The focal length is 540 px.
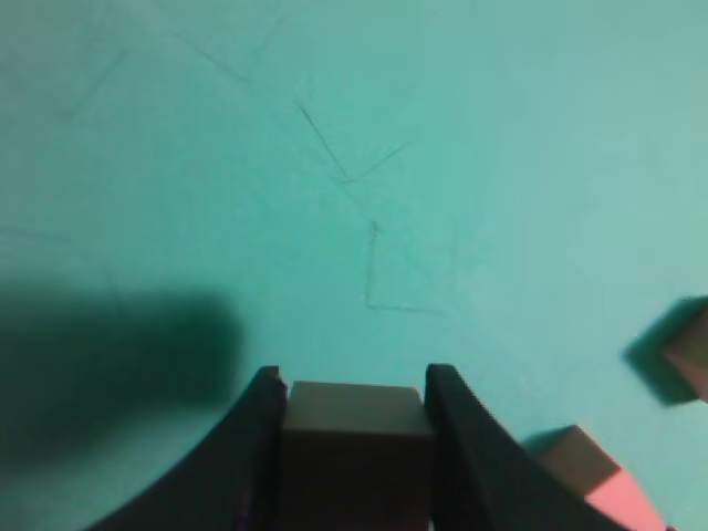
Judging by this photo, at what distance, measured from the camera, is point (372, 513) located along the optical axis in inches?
3.85

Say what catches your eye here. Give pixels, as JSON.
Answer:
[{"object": "cube", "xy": [354, 444]}]
